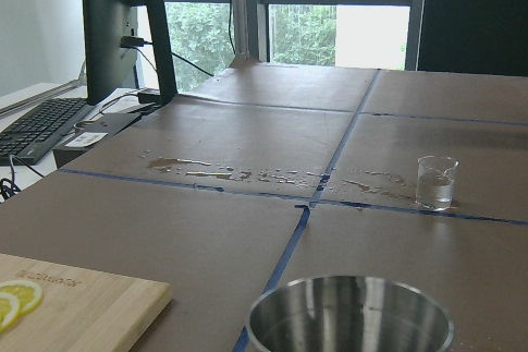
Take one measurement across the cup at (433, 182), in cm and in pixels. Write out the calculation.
True size ≈ 4.5 cm
Edge pixels: (418, 181), (453, 184)
Apparent size = √((453 - 418)² + (184 - 181)²) = 35 px
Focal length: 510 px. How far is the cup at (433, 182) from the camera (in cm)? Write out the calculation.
Distance = focal length · true size / apparent size = 510 · 4.5 / 35 = 65.6 cm
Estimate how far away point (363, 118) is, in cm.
99.3
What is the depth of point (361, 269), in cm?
53.7
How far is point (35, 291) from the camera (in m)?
0.469
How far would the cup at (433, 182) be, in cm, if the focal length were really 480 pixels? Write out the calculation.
Distance = focal length · true size / apparent size = 480 · 4.5 / 35 = 61.7 cm
